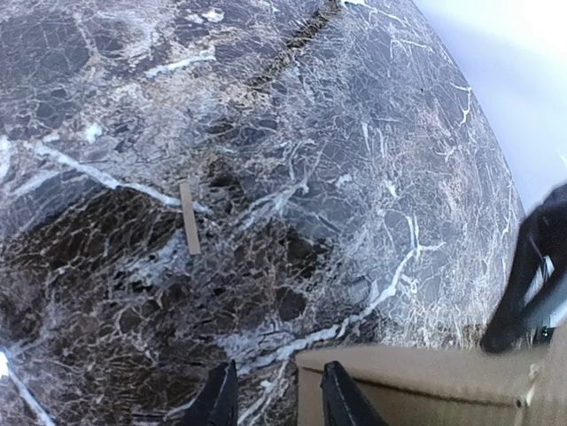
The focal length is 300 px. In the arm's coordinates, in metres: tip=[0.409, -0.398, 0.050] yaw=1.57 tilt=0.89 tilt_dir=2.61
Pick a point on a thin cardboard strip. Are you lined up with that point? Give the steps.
Thin cardboard strip: at (191, 234)
Spot straight below the gripper: (242, 362)
Gap right in the picture ≈ -0.025 m
Gap up in the picture ≈ 0.053 m
Picture right, in the arm's axes = (cos(yaw), sin(yaw)) = (cos(1.57), sin(1.57)) = (0.001, 1.000)
Picture up, in the arm's axes = (-sin(yaw), cos(yaw)) = (-1.000, 0.001)
Move = gap right * picture right + gap up * picture up = -0.025 * (0.001, 1.000) + 0.053 * (-1.000, 0.001) = (-0.053, -0.025) m
Goal = tip + move = (0.409, -0.398) + (-0.053, -0.025) = (0.356, -0.423) m
Distance to move = sqrt((-0.053)^2 + (-0.025)^2) = 0.059 m
Lined up (within 0.02 m)? 0.059 >= 0.02, so no
